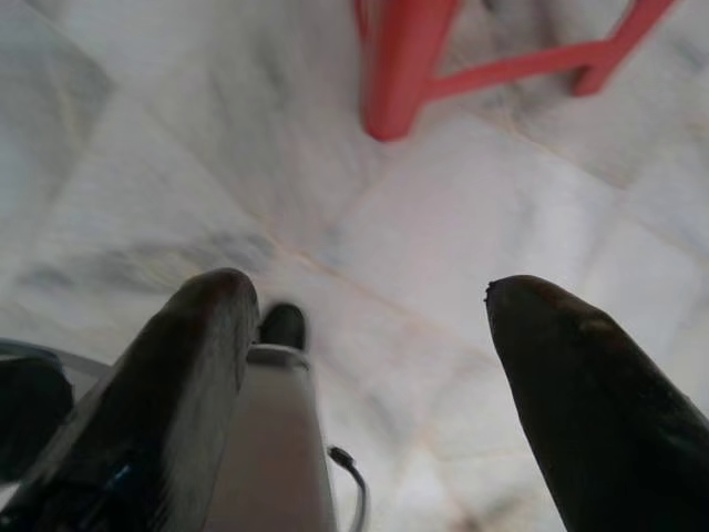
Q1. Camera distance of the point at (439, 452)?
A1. 24.9 inches.

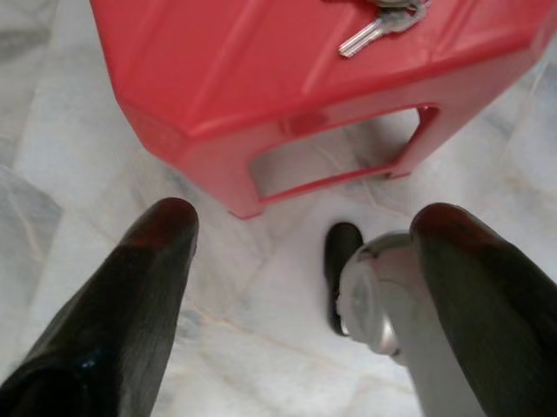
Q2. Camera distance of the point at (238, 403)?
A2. 24.6 inches.

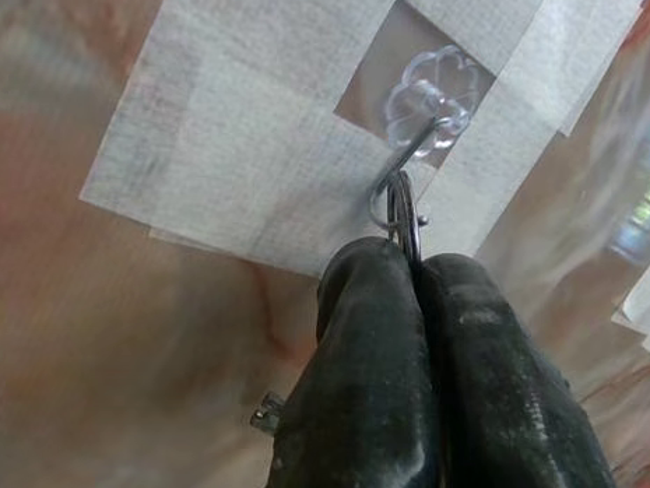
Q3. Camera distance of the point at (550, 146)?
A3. 5.5 inches.

